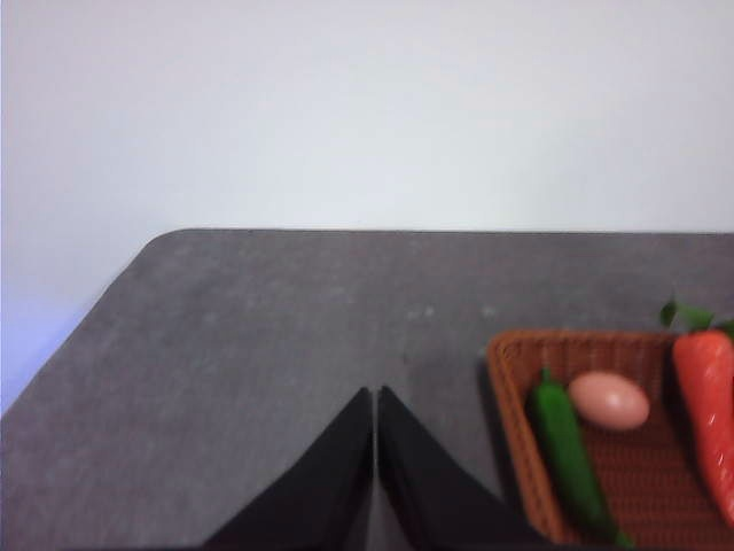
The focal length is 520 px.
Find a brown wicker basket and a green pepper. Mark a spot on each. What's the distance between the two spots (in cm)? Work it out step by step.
Brown wicker basket: at (510, 425), depth ≈ 36.1 cm
Green pepper: at (565, 448), depth ≈ 37.4 cm
Gap across the image ≈ 4.7 cm
Depth gap = 37.4 − 36.1 = 1.3 cm
Distance = √(gap across the image² + depth gap²) = √(4.7² + 1.3²) = 4.9 cm
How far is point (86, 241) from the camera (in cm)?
78.7
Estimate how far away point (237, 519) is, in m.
0.073
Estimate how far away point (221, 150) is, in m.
0.733
